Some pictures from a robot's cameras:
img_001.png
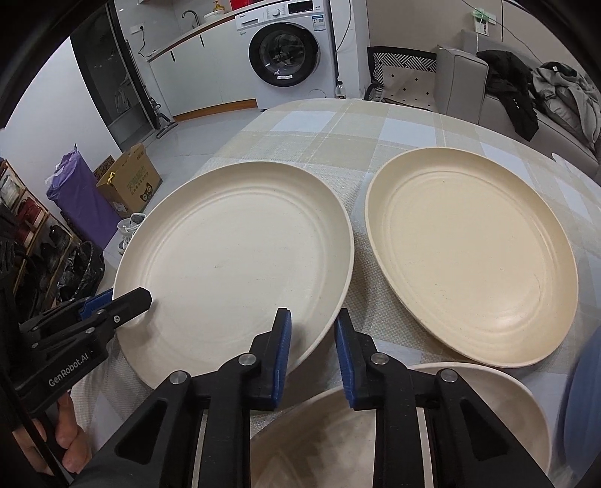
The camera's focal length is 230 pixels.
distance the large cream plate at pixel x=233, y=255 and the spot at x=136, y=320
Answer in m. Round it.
0.10 m
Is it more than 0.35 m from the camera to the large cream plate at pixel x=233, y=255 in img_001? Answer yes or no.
no
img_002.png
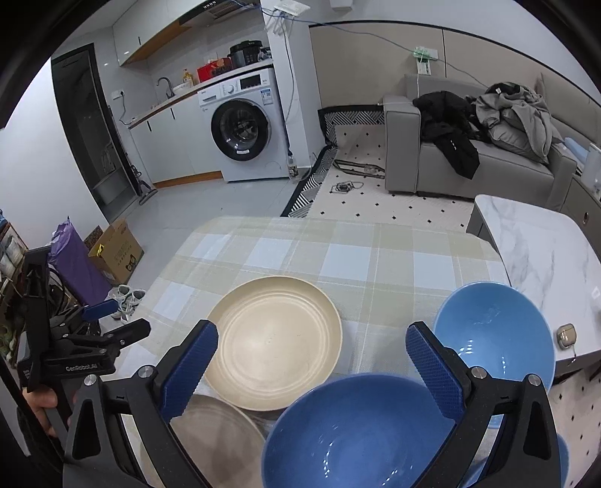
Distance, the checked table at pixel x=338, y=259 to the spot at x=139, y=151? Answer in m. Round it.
2.86 m
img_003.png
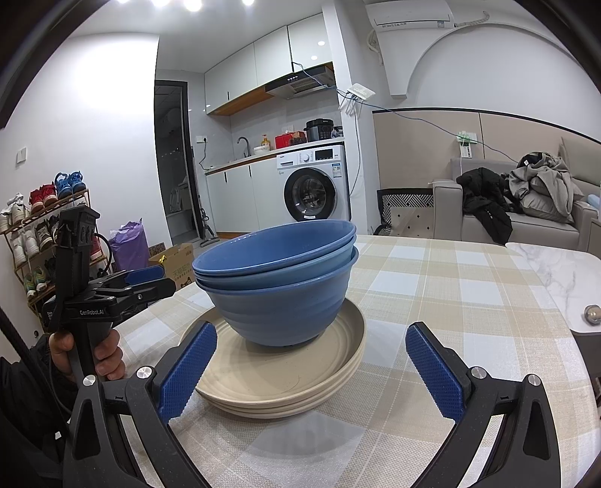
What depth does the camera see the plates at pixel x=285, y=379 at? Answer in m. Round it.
0.20 m
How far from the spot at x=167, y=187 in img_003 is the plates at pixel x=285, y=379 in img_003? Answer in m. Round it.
3.76 m
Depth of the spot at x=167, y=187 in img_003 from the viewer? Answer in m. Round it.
2.97 m
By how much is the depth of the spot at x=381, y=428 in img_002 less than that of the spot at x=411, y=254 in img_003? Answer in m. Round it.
0.31 m
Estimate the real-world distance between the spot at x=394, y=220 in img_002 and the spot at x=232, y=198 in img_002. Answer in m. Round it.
1.21 m
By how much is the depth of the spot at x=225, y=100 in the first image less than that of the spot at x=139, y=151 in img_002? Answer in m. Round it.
0.31 m
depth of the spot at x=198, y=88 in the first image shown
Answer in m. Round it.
1.53 m
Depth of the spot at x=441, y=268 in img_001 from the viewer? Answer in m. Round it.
0.14 m
